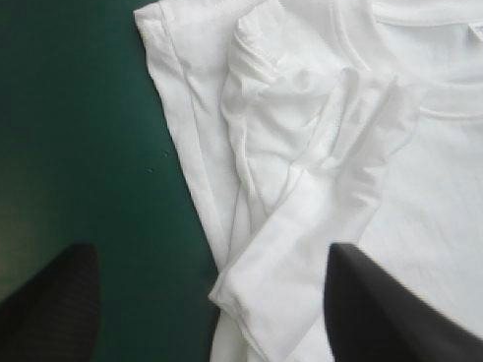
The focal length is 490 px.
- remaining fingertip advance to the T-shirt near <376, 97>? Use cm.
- 17.3 centimetres
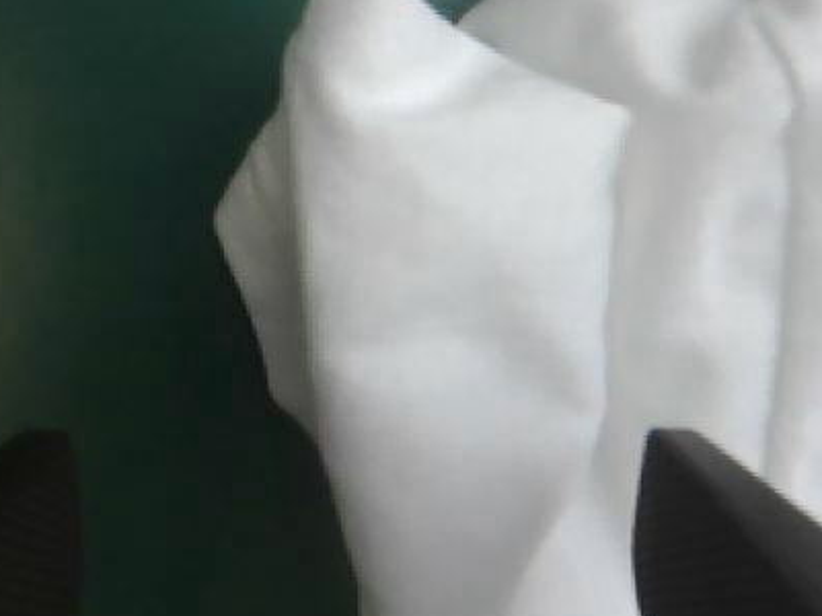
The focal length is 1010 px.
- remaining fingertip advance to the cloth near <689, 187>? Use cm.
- 5.0 centimetres
